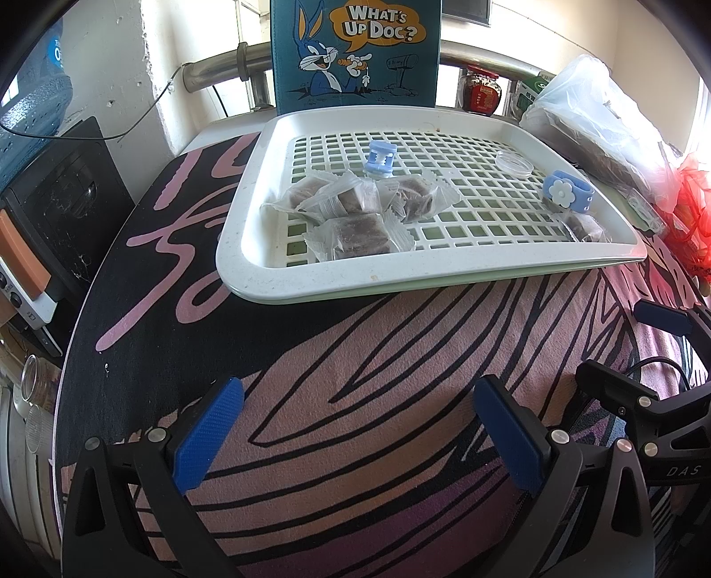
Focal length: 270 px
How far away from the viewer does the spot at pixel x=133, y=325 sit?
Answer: I'd estimate 12.7 cm.
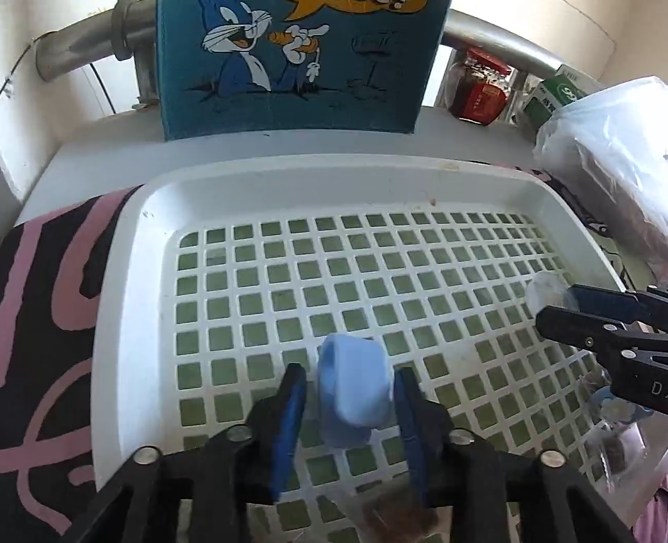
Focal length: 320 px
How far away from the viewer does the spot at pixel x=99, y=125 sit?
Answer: I'd estimate 26.8 cm.
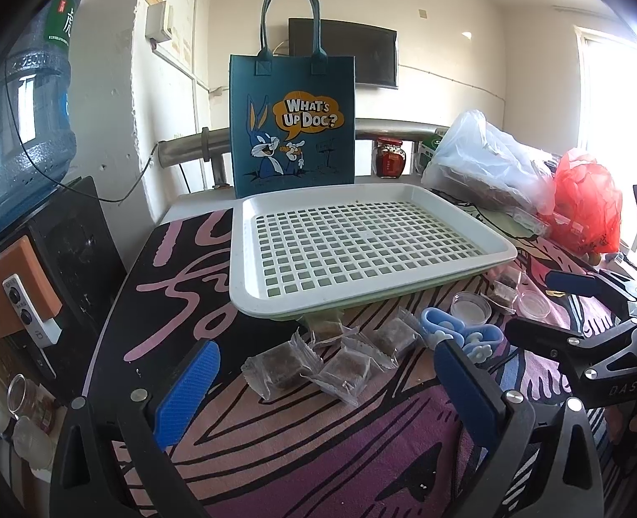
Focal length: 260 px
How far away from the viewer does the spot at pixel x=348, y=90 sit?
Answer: I'd estimate 43.4 cm.
